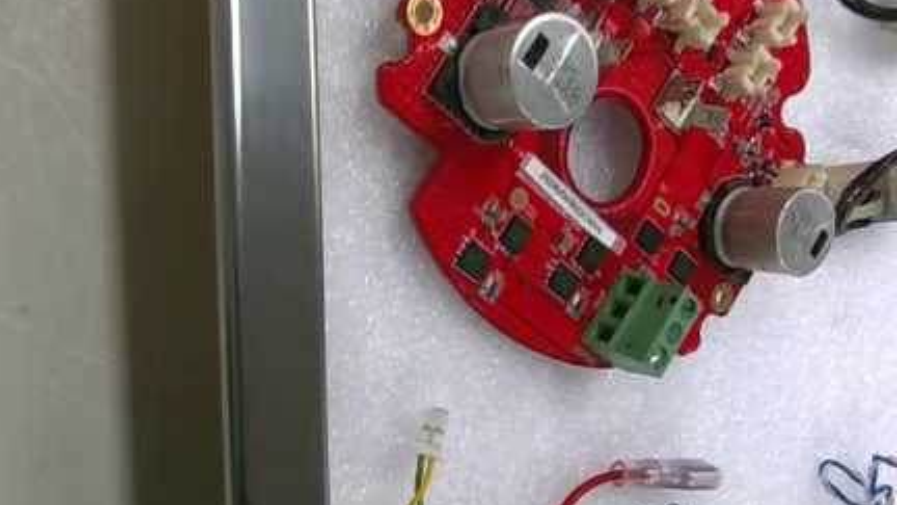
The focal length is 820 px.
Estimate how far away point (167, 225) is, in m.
0.116
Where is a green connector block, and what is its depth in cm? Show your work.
Pixel: (638, 321)
Endpoints: (619, 366), (665, 283)
Apparent size = √((665 - 619)² + (366 - 283)²) = 95 px
True size ≈ 1.6 cm
Distance from the camera = focal length · true size / apparent size = 820 · 1.6 / 95 = 13.8 cm
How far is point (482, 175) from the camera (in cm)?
13.1
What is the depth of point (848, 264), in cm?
19.5
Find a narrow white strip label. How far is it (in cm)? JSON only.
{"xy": [555, 192], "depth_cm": 13.7}
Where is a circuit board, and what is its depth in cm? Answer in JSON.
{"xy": [704, 25], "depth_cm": 13.6}
